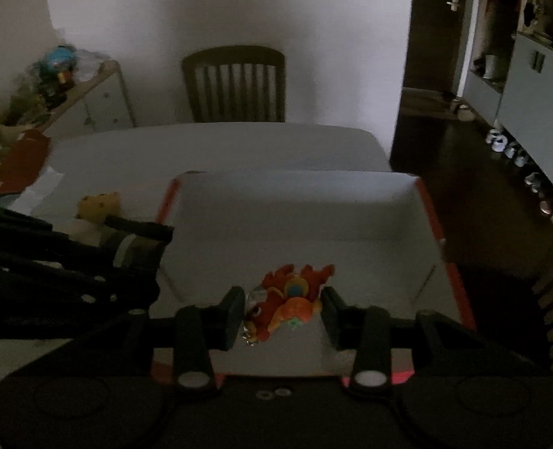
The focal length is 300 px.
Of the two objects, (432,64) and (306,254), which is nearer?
(306,254)

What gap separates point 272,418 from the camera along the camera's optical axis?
46 millimetres

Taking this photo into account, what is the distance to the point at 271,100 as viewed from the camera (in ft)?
3.90

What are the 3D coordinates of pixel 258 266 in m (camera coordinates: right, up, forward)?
(-0.022, -0.052, 0.368)

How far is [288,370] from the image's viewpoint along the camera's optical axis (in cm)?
27.0

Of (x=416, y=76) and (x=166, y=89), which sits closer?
(x=166, y=89)

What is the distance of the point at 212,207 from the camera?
0.37m

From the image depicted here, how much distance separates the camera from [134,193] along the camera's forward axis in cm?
46.4

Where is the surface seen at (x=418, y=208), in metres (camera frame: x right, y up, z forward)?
(0.154, 0.018, 0.301)

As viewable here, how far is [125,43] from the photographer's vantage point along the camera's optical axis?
38.08 inches

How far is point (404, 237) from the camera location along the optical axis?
33.9 centimetres

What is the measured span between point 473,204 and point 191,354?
1.94m

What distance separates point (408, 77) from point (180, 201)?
2.94m

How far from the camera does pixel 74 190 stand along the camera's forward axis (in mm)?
477

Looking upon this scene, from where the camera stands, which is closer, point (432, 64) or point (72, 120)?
point (72, 120)

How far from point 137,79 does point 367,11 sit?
3.275 ft

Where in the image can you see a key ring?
[290, 303]

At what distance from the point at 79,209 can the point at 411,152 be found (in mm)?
2084
